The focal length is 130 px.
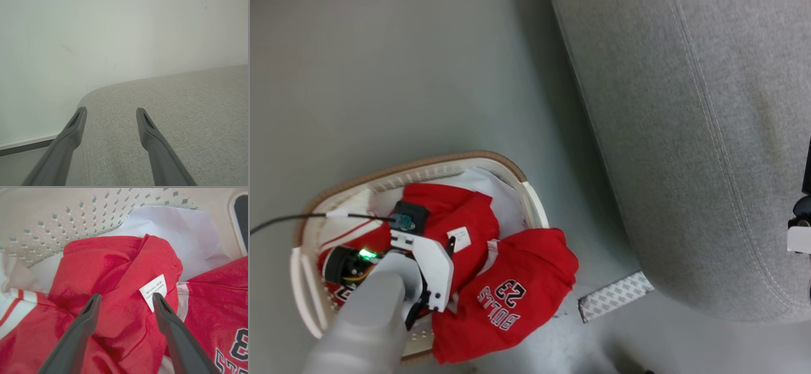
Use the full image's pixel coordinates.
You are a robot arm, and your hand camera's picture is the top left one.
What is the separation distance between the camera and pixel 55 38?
0.39m

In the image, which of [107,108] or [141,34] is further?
[141,34]

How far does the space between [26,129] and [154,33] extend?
65.3 cm

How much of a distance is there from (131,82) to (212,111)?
0.21 metres

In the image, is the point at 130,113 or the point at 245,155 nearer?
the point at 245,155

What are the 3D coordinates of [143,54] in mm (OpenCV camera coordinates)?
(73, -152, 519)

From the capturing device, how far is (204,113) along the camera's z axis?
22.8 centimetres

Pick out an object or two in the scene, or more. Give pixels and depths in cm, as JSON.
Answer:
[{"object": "seat", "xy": [180, 116], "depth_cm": 22.8}]

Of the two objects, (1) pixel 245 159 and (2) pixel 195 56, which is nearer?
(1) pixel 245 159

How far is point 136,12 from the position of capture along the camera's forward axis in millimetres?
441

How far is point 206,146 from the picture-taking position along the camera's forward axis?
6.85 inches

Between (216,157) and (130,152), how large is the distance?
11.0 centimetres

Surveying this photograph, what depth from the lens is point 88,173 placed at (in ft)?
0.57

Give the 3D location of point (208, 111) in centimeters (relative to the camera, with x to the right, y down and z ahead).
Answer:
(14.9, 3.3, 23.2)

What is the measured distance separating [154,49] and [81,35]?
0.28m

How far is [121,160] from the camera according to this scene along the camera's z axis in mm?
172

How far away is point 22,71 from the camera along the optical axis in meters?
0.40

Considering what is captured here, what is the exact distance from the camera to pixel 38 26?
365 millimetres
